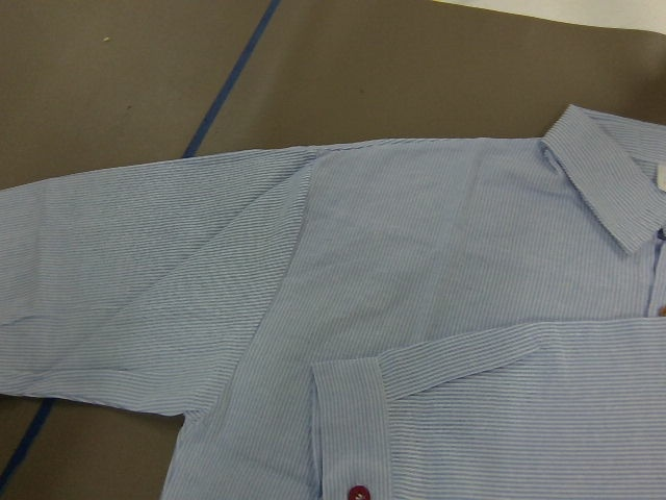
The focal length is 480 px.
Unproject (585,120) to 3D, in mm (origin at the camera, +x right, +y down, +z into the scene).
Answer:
(192, -98, 367)

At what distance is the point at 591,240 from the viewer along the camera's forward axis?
0.338 meters

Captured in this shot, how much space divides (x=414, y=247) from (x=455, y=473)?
149mm

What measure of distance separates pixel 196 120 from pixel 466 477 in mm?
349

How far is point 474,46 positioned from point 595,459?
1.086ft

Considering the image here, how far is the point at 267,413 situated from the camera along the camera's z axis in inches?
12.35

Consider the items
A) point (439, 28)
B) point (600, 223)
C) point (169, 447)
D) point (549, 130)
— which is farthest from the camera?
point (439, 28)

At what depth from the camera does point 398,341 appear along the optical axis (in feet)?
1.066

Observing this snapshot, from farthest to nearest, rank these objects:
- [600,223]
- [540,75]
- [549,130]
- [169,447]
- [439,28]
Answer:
[439,28]
[540,75]
[549,130]
[600,223]
[169,447]

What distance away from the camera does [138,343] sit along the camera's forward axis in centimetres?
34.9

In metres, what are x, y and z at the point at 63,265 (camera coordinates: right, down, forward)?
(-0.214, 0.013, 0.381)

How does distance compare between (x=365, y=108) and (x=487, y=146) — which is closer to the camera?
(x=487, y=146)

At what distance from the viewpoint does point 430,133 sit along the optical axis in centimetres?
38.9

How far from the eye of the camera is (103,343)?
35.2 centimetres

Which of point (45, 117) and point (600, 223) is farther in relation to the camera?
point (45, 117)

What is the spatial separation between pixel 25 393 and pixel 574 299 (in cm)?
38.8

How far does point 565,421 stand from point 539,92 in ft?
0.834

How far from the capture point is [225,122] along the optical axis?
420 mm

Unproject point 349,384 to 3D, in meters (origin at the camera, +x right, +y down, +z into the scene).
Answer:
(0.010, 0.089, 0.315)

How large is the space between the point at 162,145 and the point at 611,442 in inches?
15.64

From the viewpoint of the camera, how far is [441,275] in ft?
1.108

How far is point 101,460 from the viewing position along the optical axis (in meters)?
0.321

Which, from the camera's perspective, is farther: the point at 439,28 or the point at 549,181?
the point at 439,28
